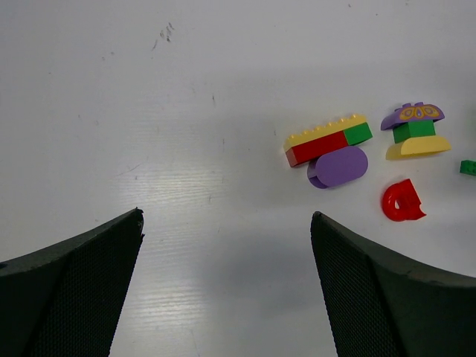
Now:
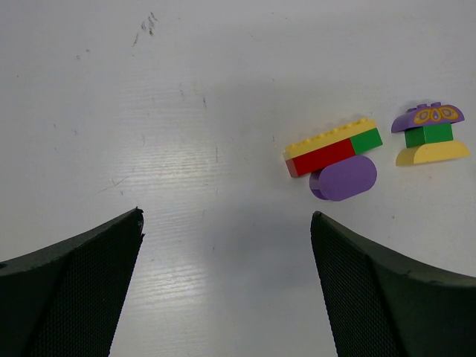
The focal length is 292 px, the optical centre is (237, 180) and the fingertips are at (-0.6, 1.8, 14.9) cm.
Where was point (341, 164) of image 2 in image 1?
[336, 153]
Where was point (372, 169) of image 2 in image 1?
[364, 158]
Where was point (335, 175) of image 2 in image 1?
[330, 162]
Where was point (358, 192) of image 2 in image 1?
[351, 178]
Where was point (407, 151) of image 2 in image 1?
[396, 146]
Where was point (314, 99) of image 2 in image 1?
[311, 98]
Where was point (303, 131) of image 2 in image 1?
[301, 126]
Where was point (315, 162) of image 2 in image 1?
[312, 151]
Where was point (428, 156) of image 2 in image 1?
[413, 149]
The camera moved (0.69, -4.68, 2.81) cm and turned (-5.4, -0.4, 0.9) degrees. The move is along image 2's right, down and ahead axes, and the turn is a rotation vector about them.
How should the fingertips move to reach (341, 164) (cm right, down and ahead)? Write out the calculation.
Same point in image 1: (336, 153)
Lens distortion: small
Corrected for the turn = (336, 153) rotated by (5.4, 0.4, -0.9) degrees = (339, 123)
Disparity in y = 123 - 164 = -41 px
Pixels from centre = 123 - 180 = -57 px
Depth = (focal length * move down - pixels from centre * move ahead) / disparity = (292 * (-4.68) - (-57) * 2.81) / (-41) = (-1366.56 - (-160.17)) / (-41) = -1206.39 / (-41) = 29.4 cm
Right of the camera = (x - centre x) * depth / focal length = (341 - 237) * 29.4 / 292 = 10.5 cm
Down from the camera = (y - centre y) * depth / focal length = (164 - 180) * 29.4 / 292 = -1.6 cm
From the fingertips = (right, down, depth) - fingertips = (10.5, -1.6, 29.4) - (-0.6, 1.8, 14.9) = (11.1, -3.4, 14.5) cm
Between the fingers? no
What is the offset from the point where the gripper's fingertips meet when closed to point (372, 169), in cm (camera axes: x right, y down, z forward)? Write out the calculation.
Same point in image 1: (364, 158)
Lens distortion: small
Corrected for the turn = (364, 158) rotated by (5.4, 0.4, -0.9) degrees = (367, 128)
Disparity in y = 128 - 169 = -41 px
Pixels from centre = 128 - 180 = -52 px
Depth = (focal length * move down - pixels from centre * move ahead) / disparity = (292 * (-4.68) - (-52) * 2.81) / (-41) = (-1366.56 - (-146.12)) / (-41) = -1220.44 / (-41) = 29.8 cm
Right of the camera ~ 14.0 cm
Down from the camera ~ -1.1 cm
From the fingertips = (right, down, depth) - fingertips = (14.0, -1.1, 29.8) - (-0.6, 1.8, 14.9) = (14.6, -2.9, 14.9) cm
Between the fingers? no
